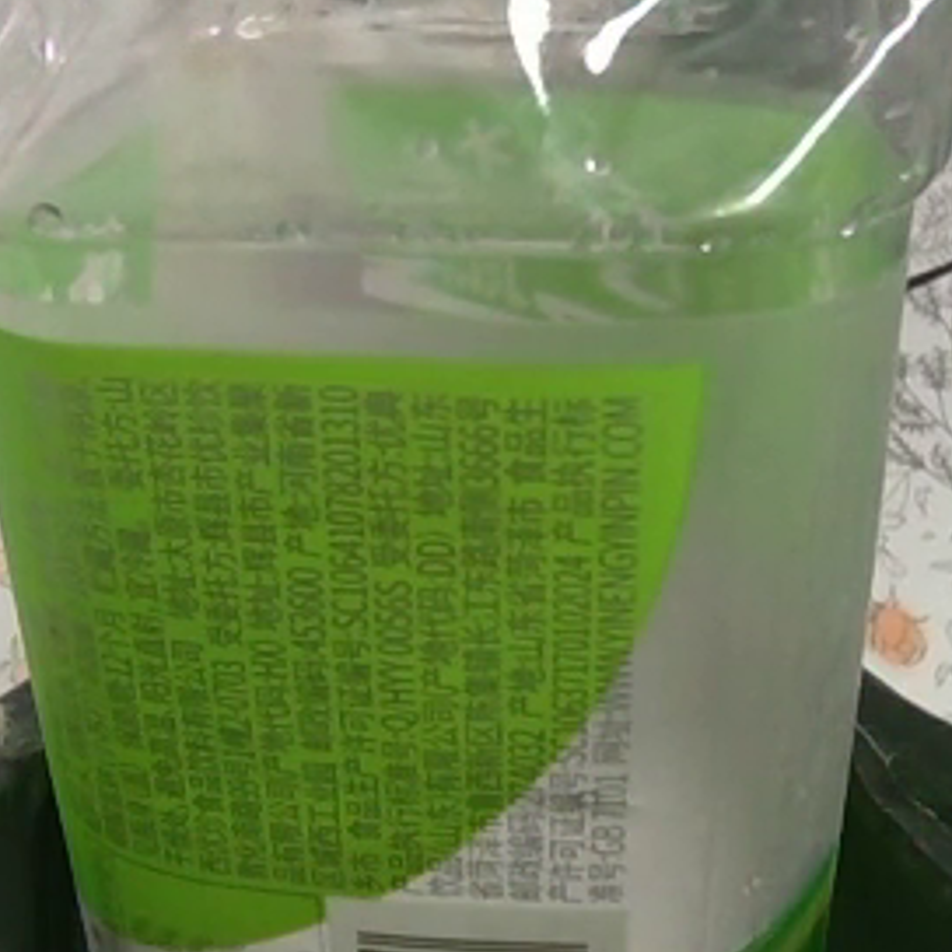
> Looking at the picture, what's the actual width of the green label @ (337, 596)?
3.8 cm
> Camera-to-green label @ (337, 596) range?
7.7 cm
